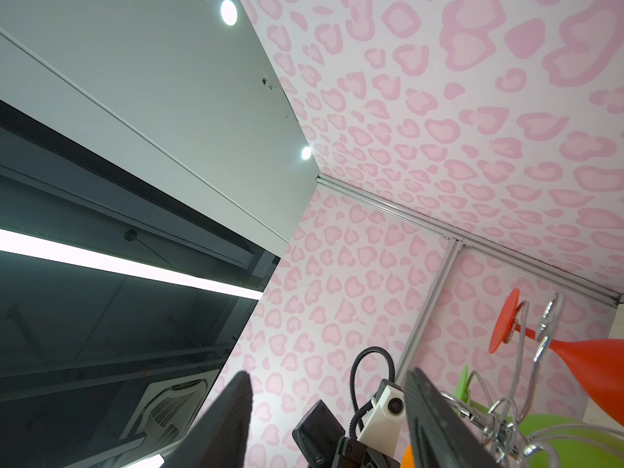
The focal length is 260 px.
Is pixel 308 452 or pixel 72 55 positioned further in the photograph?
pixel 72 55

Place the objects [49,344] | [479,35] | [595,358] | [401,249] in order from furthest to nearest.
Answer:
[49,344], [401,249], [479,35], [595,358]

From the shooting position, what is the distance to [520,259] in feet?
2.44

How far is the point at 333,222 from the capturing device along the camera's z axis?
1.01m

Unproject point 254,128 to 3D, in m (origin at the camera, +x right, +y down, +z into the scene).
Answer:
(-0.456, -0.798, 2.140)

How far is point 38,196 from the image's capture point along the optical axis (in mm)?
1855

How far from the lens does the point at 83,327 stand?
96.51 inches

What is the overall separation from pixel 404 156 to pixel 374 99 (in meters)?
0.17

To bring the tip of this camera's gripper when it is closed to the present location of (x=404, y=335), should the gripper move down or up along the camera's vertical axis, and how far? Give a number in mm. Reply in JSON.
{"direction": "down", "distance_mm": 251}

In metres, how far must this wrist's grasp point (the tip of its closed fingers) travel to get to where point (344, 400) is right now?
0.86

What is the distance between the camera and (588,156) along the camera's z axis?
1.270 ft

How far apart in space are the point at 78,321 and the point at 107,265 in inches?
49.35

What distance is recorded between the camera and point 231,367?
972 mm

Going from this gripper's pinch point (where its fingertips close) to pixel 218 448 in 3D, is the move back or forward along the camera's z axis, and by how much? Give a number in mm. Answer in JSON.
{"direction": "back", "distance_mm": 26}

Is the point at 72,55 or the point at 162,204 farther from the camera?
the point at 162,204

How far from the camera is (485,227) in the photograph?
0.73 metres

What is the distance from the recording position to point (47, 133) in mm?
1602

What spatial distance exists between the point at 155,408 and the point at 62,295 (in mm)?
1195

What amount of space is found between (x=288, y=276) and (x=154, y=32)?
1.40 m

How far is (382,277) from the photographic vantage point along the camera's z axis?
88.9 centimetres

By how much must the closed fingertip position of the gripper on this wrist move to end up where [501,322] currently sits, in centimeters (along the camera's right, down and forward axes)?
(21.8, 4.5, 20.0)

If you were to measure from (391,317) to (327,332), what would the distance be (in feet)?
0.74

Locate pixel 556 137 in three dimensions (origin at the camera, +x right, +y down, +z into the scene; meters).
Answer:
(0.387, -0.142, 0.394)

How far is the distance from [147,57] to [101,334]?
7.880 feet

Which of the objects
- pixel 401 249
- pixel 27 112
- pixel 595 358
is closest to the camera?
pixel 595 358

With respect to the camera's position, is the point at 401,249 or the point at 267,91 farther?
the point at 267,91

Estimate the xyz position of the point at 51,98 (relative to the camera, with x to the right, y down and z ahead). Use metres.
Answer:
(-1.124, -0.553, 1.199)
